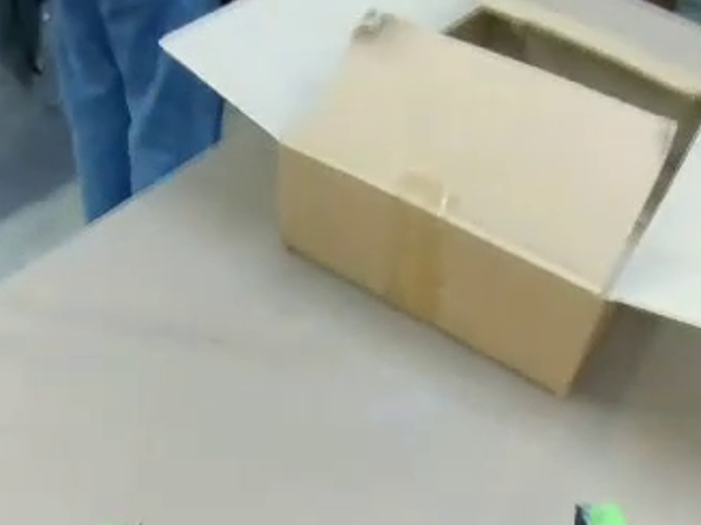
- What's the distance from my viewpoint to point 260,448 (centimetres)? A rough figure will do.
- 48 cm
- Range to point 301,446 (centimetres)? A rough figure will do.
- 48 cm
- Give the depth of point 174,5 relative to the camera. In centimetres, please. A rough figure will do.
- 121 cm
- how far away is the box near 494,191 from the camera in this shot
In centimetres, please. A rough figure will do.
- 50 cm
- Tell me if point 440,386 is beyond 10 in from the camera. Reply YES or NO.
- YES
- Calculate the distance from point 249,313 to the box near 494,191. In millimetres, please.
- 198 mm
